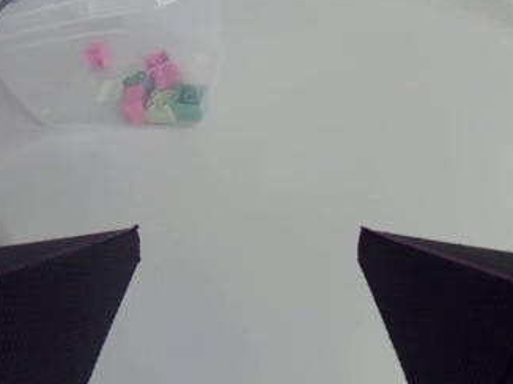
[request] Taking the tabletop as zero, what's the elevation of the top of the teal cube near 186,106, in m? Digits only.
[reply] 0.055
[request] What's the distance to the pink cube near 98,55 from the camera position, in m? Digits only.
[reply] 0.292
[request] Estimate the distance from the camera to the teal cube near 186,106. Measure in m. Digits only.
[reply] 0.355
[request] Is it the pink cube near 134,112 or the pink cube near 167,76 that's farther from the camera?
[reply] pink cube near 134,112
